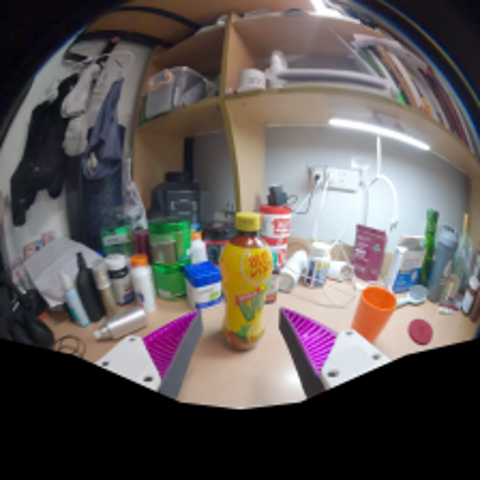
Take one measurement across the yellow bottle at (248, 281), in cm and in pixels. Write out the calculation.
Actual size ≈ 5.6 cm
Edge pixels: (223, 281), (268, 281)
Size in pixels = 268 − 223 = 45 px
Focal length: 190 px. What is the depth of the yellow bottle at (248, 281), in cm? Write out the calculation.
Depth = focal length × actual size / size in pixels = 190 × 5.6 / 45 = 23.6 cm
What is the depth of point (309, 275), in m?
0.452
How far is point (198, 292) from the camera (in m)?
0.344
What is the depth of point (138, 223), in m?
0.514
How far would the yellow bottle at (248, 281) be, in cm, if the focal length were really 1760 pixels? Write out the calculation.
Depth = focal length × actual size / size in pixels = 1760 × 5.6 / 45 = 219.0 cm
